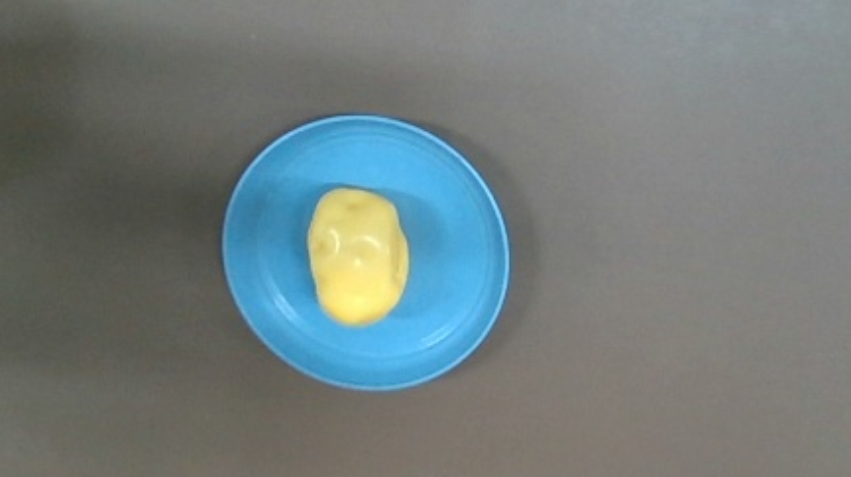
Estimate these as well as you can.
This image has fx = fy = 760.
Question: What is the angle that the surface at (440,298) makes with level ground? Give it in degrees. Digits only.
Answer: 6

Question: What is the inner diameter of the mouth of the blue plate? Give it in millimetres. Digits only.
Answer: 187

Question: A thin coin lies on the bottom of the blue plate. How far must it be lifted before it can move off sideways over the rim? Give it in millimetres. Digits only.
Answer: 15

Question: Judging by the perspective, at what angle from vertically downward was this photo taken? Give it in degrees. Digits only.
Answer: 19

